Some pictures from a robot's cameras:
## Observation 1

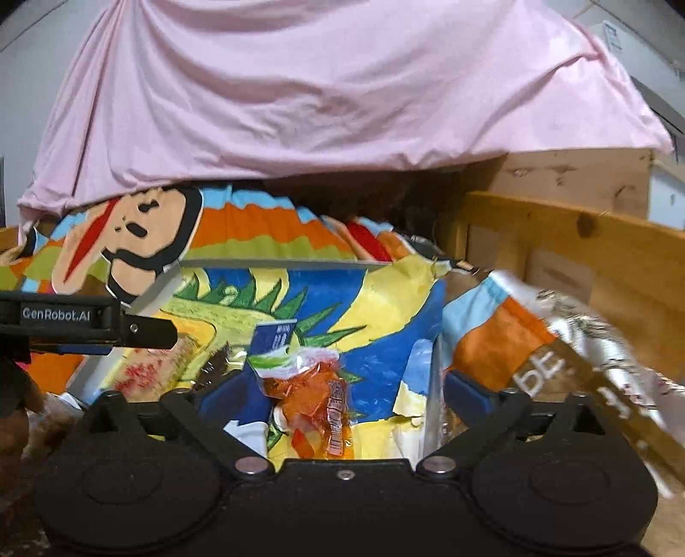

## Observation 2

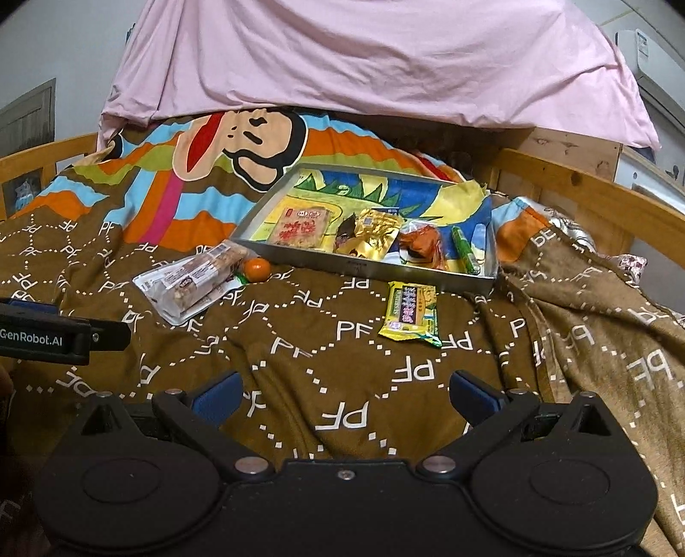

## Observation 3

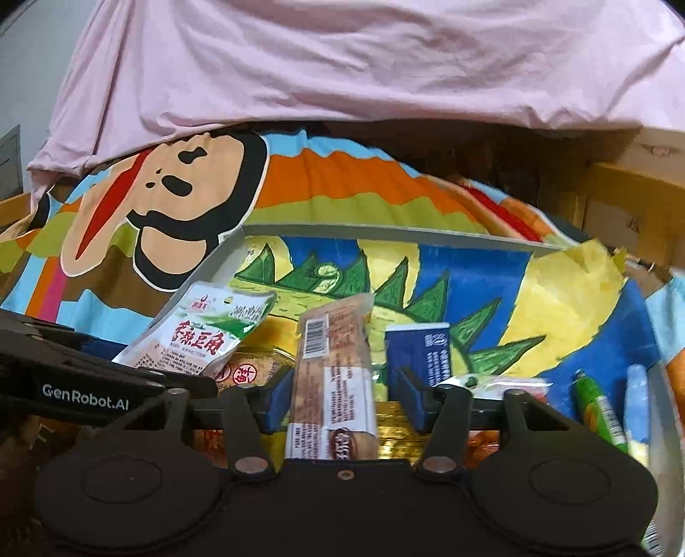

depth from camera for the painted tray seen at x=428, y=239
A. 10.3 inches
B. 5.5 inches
A.
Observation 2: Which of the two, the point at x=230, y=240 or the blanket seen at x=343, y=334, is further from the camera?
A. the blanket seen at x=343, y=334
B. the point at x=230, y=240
B.
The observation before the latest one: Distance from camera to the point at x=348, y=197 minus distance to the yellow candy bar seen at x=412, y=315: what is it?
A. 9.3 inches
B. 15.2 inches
A.
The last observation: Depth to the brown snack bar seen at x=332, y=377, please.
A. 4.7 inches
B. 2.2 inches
A.
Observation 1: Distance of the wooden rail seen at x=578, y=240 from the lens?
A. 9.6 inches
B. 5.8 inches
A.
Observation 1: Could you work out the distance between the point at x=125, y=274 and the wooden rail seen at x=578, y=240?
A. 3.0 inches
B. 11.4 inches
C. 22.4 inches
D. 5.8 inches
C.
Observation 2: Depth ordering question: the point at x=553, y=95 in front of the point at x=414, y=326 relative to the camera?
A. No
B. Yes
A.
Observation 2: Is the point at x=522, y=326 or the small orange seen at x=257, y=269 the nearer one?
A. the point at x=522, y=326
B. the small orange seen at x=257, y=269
A.
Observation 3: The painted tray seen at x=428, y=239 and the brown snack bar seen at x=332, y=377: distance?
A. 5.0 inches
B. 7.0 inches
B.
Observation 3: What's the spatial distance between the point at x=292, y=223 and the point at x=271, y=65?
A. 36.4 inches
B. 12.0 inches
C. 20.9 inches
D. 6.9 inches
B.
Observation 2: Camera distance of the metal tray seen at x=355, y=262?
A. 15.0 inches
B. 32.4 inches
A.
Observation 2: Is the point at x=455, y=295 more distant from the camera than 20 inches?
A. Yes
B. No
B.
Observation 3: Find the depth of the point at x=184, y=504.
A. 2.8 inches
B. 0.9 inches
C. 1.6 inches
C.
